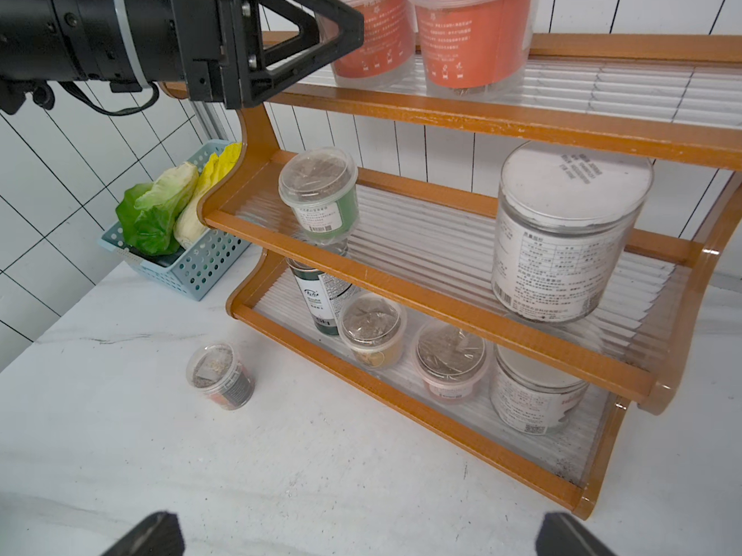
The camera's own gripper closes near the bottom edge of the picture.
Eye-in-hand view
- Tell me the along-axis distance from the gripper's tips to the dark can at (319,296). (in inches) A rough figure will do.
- Close to 14 in.
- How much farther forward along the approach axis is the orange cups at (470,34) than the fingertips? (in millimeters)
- 188 mm in the pointing direction.
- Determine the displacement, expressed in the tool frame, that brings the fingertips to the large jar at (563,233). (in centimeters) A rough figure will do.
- The gripper should go 12 cm to the right, 3 cm up and 16 cm forward.
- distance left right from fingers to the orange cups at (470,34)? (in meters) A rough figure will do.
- Should be 0.06 m to the right.
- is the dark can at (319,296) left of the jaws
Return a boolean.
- True
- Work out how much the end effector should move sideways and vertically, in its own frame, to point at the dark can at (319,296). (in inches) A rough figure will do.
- In gripper coordinates, pointing the fingers straight at the dark can at (319,296) calls for a shift of 2 in to the left and 4 in down.
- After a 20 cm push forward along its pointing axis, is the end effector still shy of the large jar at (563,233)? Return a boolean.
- False
